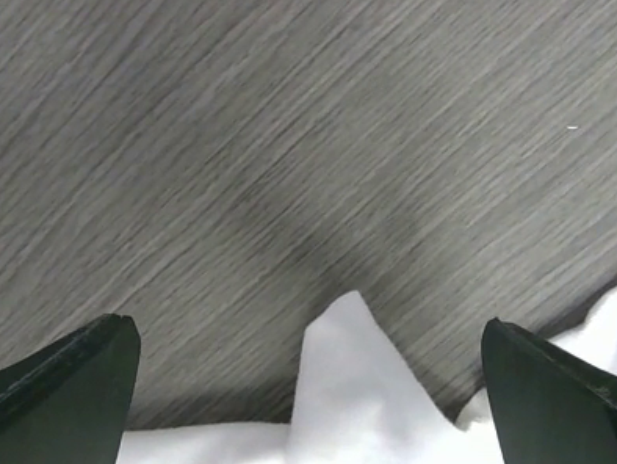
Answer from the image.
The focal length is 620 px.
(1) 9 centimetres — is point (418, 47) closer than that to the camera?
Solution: No
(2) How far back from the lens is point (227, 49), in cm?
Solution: Around 18 centimetres
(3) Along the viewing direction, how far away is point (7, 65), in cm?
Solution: Around 18 centimetres
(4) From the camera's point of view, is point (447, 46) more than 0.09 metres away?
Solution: Yes
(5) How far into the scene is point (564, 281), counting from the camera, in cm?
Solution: Around 19 centimetres
